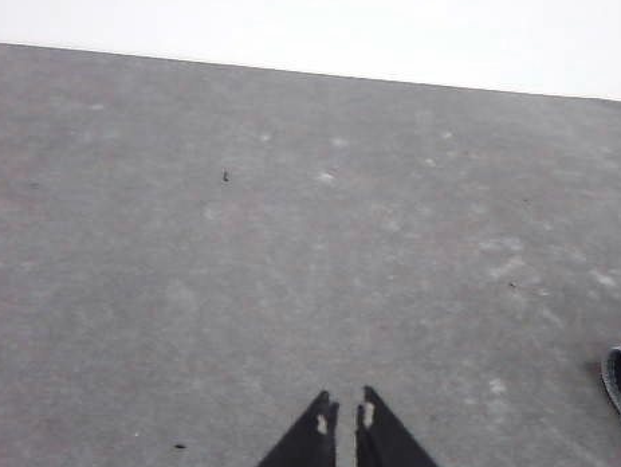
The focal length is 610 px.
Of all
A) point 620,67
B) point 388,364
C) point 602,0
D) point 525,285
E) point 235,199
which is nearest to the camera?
point 388,364

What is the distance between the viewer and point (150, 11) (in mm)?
673

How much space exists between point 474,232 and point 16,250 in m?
0.293

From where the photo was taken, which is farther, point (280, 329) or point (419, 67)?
point (419, 67)

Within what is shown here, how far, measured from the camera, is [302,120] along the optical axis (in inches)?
23.10

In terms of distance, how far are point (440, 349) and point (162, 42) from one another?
0.516 m

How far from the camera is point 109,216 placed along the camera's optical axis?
398 mm

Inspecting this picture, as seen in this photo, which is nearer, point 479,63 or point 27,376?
point 27,376

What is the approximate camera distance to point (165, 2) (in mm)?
669

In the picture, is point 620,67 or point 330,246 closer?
point 330,246

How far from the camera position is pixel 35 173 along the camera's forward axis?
1.435 feet

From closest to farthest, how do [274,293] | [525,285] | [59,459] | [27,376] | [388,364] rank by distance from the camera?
[59,459]
[27,376]
[388,364]
[274,293]
[525,285]

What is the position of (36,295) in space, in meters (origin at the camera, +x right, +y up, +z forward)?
(-0.141, -0.033, 0.324)

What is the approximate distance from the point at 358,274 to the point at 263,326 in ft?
0.256

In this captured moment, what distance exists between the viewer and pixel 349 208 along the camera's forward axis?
0.443m

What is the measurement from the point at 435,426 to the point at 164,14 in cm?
55.8

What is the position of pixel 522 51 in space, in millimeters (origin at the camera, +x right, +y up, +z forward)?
(249, 213, 717)

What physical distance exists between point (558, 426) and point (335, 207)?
22.1 centimetres

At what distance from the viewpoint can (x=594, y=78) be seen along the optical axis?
739mm

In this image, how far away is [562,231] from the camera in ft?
1.466

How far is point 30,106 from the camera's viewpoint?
21.25 inches

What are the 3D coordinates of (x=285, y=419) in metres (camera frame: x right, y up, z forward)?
(-0.011, -0.082, 0.266)

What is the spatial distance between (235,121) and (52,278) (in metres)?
0.269
